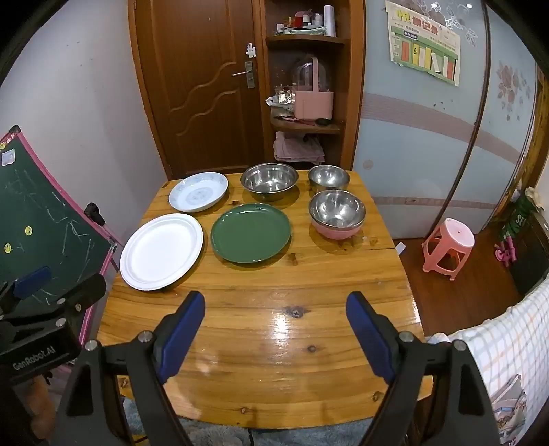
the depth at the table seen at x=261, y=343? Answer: 311 millimetres
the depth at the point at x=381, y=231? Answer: 458 millimetres
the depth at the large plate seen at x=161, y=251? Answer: 449 millimetres
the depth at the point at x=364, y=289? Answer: 365 millimetres
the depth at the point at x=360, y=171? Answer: 907 millimetres
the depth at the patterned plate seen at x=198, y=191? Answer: 589 millimetres
